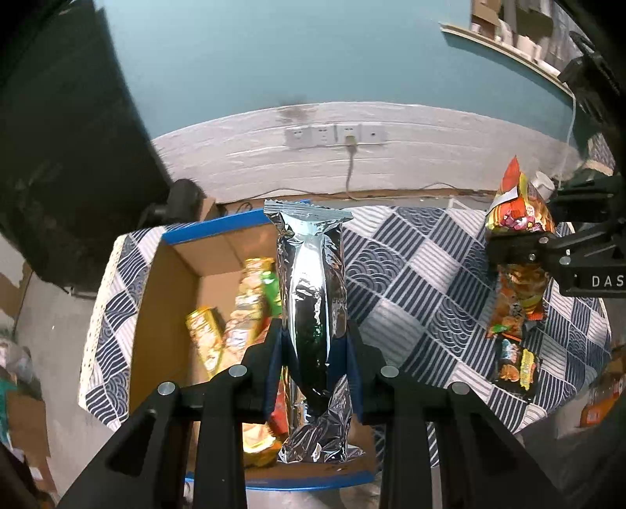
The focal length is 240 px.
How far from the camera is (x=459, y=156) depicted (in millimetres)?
781

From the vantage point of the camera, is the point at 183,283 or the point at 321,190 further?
the point at 321,190

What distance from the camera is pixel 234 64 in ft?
1.648

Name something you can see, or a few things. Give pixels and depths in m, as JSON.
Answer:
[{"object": "silver foil packet", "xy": [311, 282], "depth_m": 0.105}, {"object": "open cardboard box", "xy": [171, 274], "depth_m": 0.313}]

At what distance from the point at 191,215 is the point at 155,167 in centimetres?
25.5

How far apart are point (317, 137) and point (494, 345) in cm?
78.0

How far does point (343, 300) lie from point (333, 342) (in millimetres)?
20

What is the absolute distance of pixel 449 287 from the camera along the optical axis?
0.330 metres

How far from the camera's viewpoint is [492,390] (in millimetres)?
229

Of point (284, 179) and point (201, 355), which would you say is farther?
point (284, 179)

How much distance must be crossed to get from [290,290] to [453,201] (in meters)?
1.084

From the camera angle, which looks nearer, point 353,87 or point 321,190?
point 353,87

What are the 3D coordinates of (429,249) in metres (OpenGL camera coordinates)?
(0.195, 0.022, -0.365)

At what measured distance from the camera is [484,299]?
1.043 feet

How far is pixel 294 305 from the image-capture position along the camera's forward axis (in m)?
0.104

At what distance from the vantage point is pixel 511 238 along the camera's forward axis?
0.365ft

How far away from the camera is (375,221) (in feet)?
1.277

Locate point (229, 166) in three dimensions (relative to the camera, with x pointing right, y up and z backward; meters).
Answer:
(-0.311, 0.371, -0.827)
